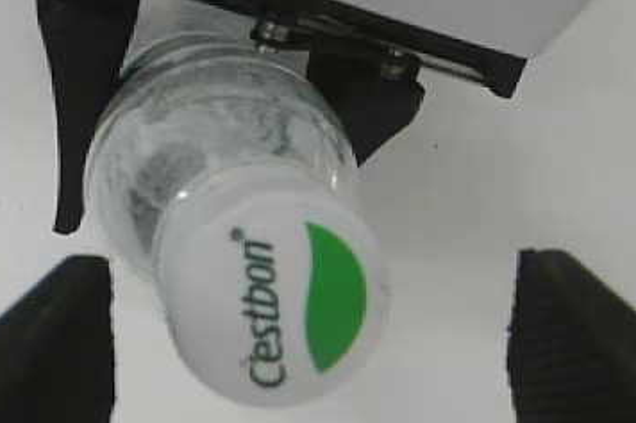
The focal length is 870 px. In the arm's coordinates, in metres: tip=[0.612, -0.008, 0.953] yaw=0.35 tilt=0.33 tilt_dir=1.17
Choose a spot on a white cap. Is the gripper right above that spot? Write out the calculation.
White cap: at (274, 307)
Where the gripper would land: (319, 318)
Error right in the image ≈ -0.007 m
Error up in the image ≈ 0.006 m
Image right, in the arm's axes = (cos(yaw), sin(yaw)) = (cos(0.35), sin(0.35)) = (0.939, 0.343)
Image up, in the arm's axes = (-sin(yaw), cos(yaw)) = (-0.343, 0.939)
Move = error right * image right + error up * image up = -0.007 * (0.939, 0.343) + 0.006 * (-0.343, 0.939) = (-0.009, 0.003) m
Target = tip + move = (0.612, -0.008) + (-0.009, 0.003) = (0.603, -0.005) m
Distance to move = sqrt((-0.009)^2 + 0.003^2) = 0.009 m
Lined up (within 0.02 m)? 0.009 < 0.02, so yes
